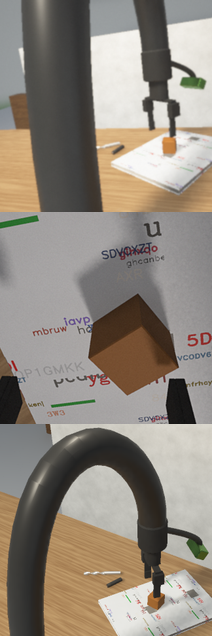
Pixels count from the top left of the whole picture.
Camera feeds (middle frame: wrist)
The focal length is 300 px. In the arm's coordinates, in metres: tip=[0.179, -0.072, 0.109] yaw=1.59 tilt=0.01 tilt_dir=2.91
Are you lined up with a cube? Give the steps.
Cube: pixel (132, 346)
Spot straight below the gripper: (99, 332)
Gap right in the image ≈ 0.016 m
Gap up in the image ≈ 0.014 m (measured in the arm's xy plane; from this camera angle, the point appears below the landing spot)
Image right, in the arm's axes = (cos(yaw), sin(yaw)) = (cos(1.59), sin(1.59)) = (-0.019, 1.000)
Image up, in the arm's axes = (-sin(yaw), cos(yaw)) = (-1.000, -0.019)
Move = gap right × image right + gap up × image up = 0.016 × (-0.019, 1.000) + 0.014 × (-1.000, -0.019) = (-0.014, 0.016) m
New position = tip + move = (0.179, -0.072) + (-0.014, 0.016) = (0.165, -0.056) m
Distance to move = √((-0.014)² + 0.016²) = 0.021 m
Lined up (within 0.02 m)? 0.021 ≥ 0.02, so no
